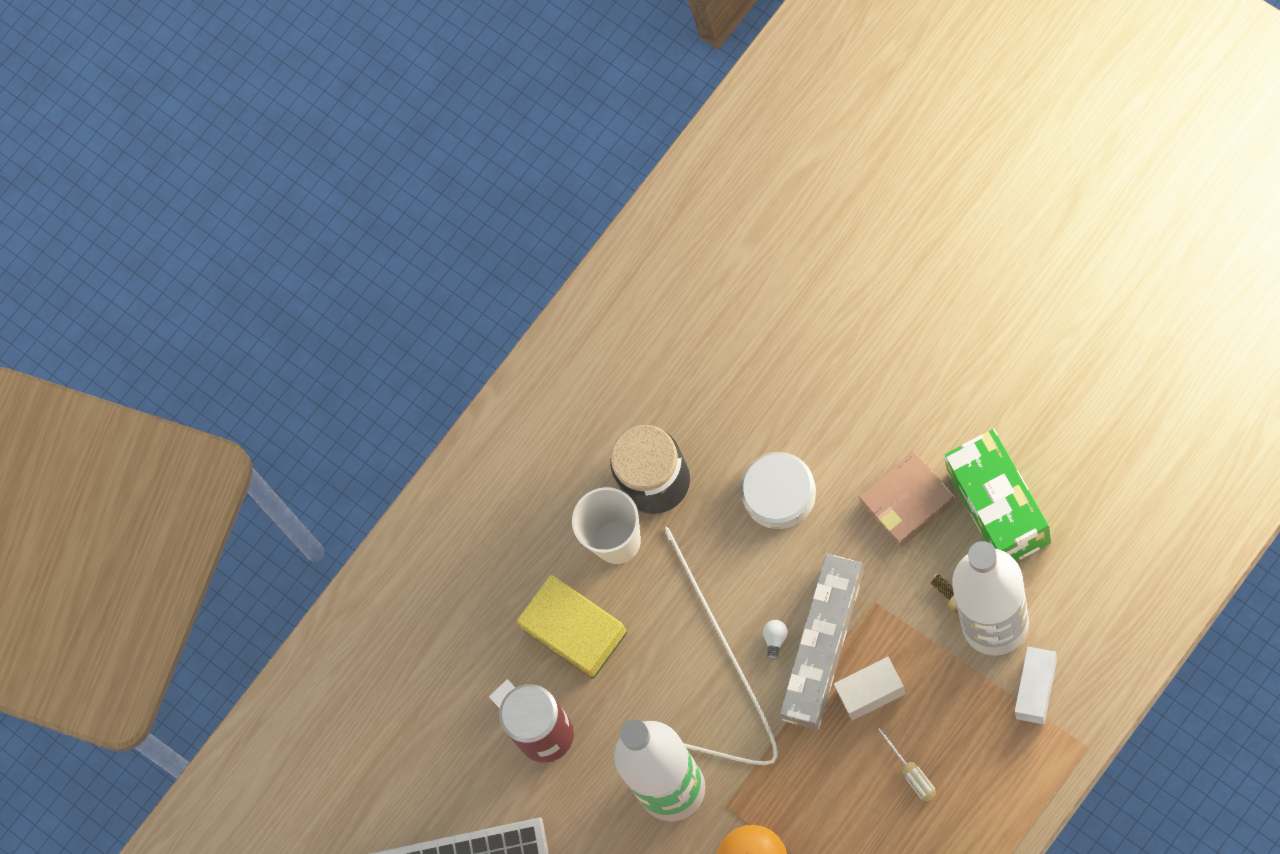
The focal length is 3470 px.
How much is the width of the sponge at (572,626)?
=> 0.07 m.
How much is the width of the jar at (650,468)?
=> 0.08 m.
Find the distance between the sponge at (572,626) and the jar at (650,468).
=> 0.20 m.
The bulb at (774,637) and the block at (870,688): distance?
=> 0.13 m.
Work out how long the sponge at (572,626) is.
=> 0.11 m.
